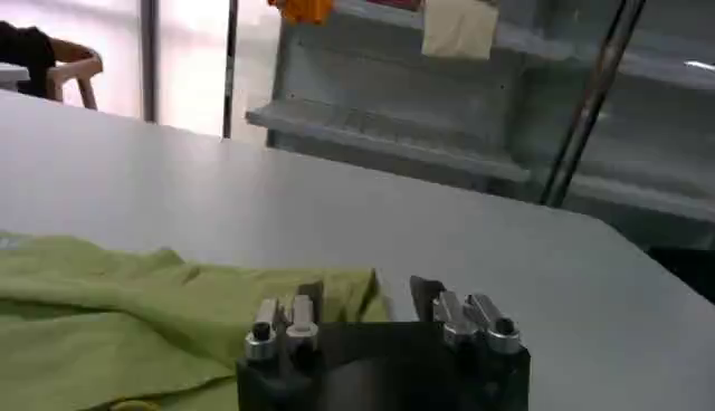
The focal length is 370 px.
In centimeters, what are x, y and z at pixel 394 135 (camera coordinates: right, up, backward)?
(10.7, 25.0, -120.5)

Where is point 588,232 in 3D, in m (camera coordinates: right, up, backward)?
(0.337, -0.030, -0.547)

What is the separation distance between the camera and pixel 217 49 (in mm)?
1653

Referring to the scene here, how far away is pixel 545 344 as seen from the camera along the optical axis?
28.7 cm

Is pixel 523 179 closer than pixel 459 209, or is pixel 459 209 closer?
pixel 459 209

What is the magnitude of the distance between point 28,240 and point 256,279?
0.572 feet

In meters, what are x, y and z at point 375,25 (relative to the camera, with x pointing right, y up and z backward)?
(0.051, 0.680, -1.338)

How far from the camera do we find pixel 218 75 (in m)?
1.694

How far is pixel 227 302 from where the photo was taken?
0.853ft

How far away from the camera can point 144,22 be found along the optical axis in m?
1.638

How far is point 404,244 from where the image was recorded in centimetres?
39.8

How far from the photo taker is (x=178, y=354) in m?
0.212

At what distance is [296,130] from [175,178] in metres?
0.733

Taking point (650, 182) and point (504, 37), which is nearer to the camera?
point (504, 37)

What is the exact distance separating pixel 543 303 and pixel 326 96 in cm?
128.0

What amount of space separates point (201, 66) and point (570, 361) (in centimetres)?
184.8

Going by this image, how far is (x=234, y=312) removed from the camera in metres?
0.251

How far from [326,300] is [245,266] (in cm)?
7.5

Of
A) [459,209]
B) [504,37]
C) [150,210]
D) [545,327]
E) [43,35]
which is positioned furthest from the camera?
[43,35]

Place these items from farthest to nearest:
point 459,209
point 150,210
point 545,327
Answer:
1. point 459,209
2. point 150,210
3. point 545,327

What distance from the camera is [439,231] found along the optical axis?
0.445 metres

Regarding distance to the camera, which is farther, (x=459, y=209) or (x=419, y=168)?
(x=419, y=168)

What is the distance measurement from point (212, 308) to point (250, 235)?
110 millimetres
